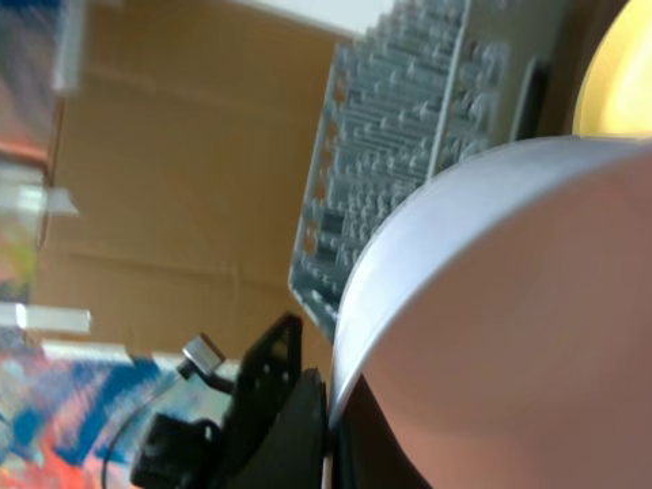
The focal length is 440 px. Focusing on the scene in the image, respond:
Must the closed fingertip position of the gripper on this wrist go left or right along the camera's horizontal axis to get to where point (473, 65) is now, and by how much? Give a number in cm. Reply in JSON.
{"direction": "right", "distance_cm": 12.0}

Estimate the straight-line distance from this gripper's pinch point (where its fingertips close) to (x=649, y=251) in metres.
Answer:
0.102

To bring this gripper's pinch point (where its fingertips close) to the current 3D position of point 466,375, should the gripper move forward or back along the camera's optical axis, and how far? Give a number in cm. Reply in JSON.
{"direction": "forward", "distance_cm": 4.5}

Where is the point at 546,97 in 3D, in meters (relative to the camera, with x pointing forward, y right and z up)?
(0.370, 0.187, 0.125)

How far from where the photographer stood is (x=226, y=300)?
101.6 cm

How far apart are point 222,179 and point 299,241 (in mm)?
272

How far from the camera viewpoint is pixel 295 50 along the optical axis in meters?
0.964

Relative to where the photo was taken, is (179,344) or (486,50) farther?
(179,344)

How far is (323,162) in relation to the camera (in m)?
0.816

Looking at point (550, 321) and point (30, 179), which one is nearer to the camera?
point (550, 321)

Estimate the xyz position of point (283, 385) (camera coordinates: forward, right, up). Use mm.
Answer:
(444, -43, -141)

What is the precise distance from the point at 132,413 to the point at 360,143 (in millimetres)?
793

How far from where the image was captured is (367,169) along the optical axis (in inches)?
29.30

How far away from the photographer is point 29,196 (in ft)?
2.901

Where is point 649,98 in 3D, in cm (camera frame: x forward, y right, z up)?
(28.5, 21.2, 9.6)

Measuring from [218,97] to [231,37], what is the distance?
0.419ft

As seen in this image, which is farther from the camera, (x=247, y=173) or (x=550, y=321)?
(x=247, y=173)

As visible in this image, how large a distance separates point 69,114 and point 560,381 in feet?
3.248

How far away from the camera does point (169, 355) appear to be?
1.005 m

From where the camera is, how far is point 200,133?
0.945 m

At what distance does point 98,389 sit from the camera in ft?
3.216

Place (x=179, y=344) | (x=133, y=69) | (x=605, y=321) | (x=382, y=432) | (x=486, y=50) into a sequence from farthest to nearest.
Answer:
(x=179, y=344) > (x=133, y=69) > (x=486, y=50) > (x=605, y=321) > (x=382, y=432)

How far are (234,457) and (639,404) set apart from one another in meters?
0.408

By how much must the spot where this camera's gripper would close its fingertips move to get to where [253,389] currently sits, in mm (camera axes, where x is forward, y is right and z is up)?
(349, -73, -111)

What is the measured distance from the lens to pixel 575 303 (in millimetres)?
135

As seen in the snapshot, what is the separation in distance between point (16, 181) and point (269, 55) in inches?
22.74

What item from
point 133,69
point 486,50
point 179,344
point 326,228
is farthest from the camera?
point 179,344
